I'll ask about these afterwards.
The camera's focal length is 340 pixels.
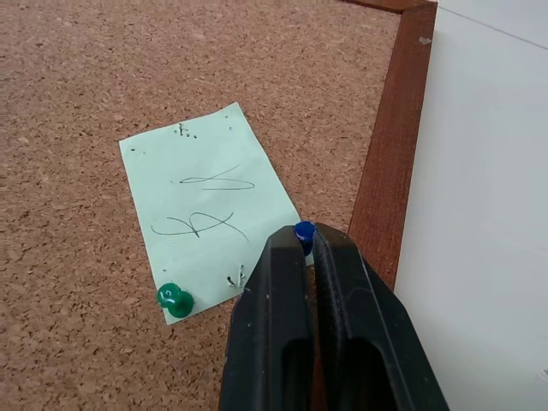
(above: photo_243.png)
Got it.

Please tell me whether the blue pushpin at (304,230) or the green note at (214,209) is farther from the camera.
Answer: green note
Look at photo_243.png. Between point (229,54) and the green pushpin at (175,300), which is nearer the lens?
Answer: green pushpin at (175,300)
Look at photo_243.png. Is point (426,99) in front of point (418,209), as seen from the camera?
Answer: no
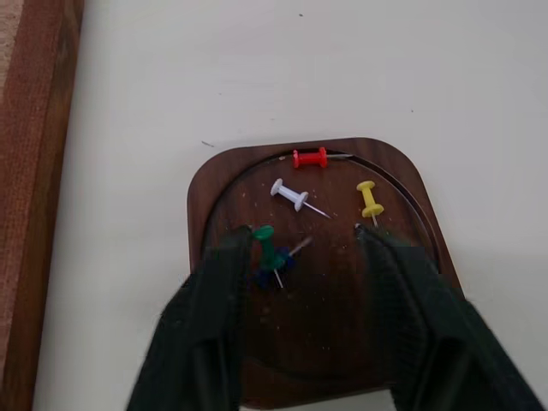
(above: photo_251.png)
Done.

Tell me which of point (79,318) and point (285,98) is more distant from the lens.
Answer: point (285,98)
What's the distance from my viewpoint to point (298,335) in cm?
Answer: 11.4
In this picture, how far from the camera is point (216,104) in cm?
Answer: 16.1
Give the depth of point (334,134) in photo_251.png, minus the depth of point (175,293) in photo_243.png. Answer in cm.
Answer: 6.6
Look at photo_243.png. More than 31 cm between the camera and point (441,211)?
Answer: no
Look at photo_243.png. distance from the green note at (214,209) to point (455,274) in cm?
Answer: 9.1
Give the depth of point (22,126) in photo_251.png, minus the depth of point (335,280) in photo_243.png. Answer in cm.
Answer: 5.6
